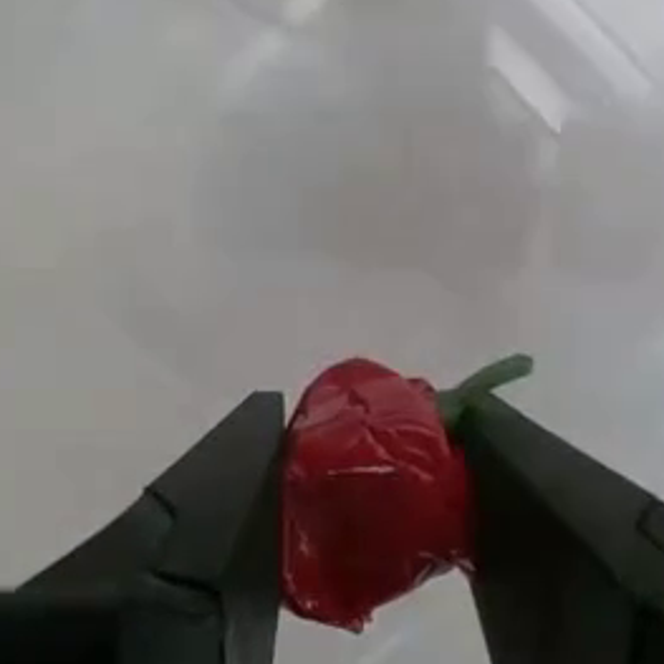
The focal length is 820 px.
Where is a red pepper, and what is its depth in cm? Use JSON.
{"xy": [374, 478], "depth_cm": 8.8}
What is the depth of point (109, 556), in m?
0.063
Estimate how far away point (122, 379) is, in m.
0.195
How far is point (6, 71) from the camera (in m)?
0.178
